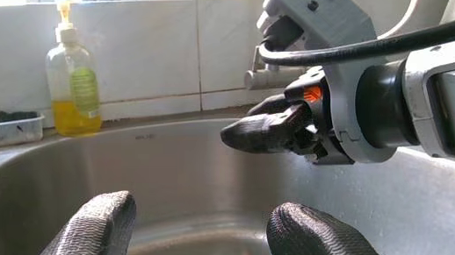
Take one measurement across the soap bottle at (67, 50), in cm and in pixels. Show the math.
True size ≈ 17.6 cm
Edges: (59, 2), (81, 135)
Size in the image = √((81 - 59)² + (135 - 2)²) = 135 px
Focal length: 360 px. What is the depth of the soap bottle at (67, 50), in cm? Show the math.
Depth = focal length · true size / size in the image = 360 · 17.6 / 135 = 46.9 cm
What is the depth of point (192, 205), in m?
0.589
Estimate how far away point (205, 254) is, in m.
0.546
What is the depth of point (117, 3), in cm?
53.5
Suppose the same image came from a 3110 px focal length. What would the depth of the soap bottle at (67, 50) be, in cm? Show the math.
Depth = focal length · true size / size in the image = 3110 · 17.6 / 135 = 405.5 cm
